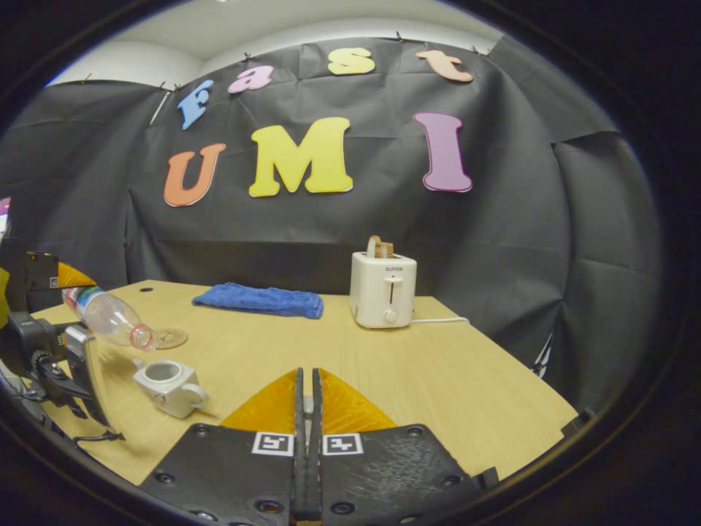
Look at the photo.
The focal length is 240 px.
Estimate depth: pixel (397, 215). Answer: It's 26.3 in away.
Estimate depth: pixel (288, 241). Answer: It's 28.1 in away.
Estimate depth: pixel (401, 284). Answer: It's 18.6 in away.
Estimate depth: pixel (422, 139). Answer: It's 23.7 in away.
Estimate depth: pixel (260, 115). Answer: It's 27.2 in away.
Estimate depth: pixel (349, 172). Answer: It's 26.3 in away.
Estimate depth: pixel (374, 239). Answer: 22.9 in, roughly.
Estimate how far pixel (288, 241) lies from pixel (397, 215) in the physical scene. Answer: roughly 13.8 in
